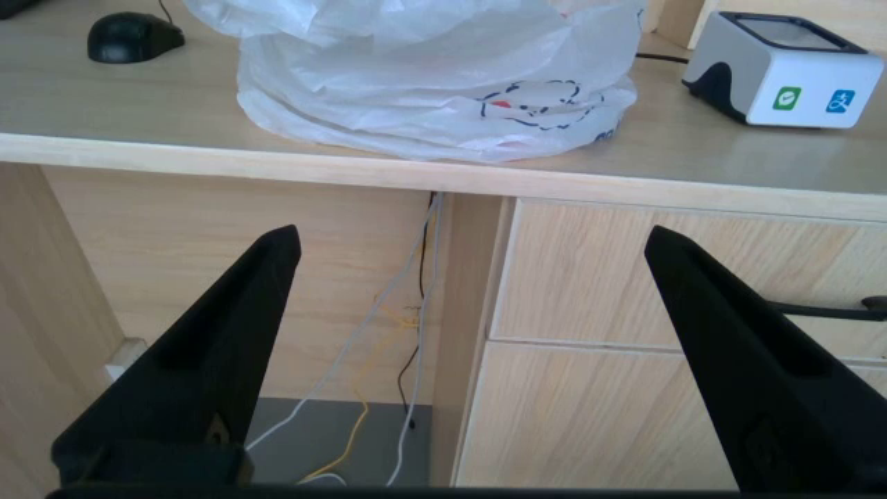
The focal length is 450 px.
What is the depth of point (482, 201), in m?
0.387
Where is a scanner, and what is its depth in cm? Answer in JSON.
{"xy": [783, 69], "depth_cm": 33.2}
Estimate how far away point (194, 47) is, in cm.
42.6
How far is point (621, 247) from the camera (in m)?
0.310
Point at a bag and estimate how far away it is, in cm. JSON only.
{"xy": [431, 69], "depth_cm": 23.3}
